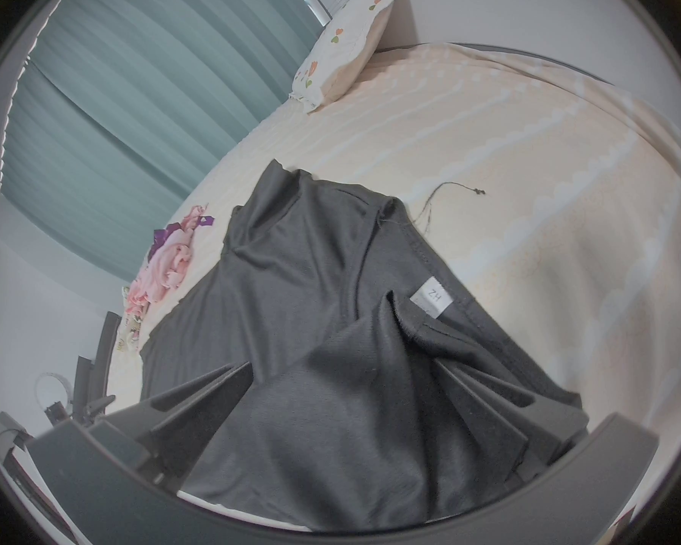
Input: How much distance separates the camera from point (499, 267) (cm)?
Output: 10 centimetres.
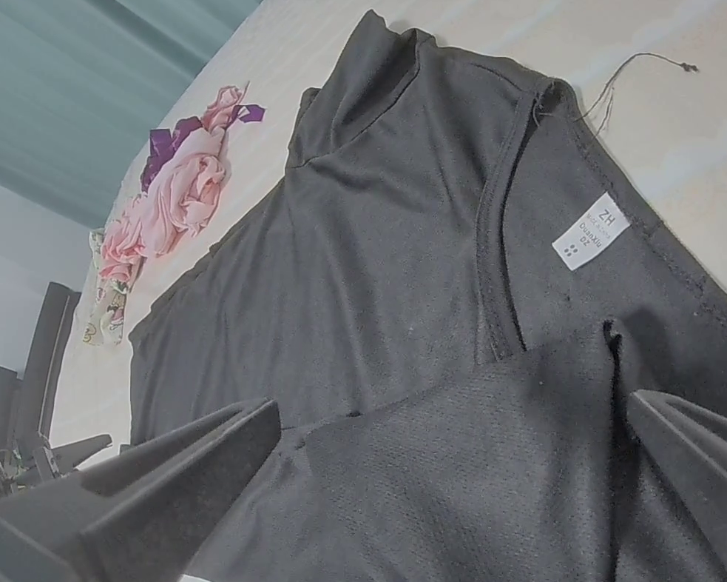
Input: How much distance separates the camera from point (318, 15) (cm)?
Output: 50 centimetres.
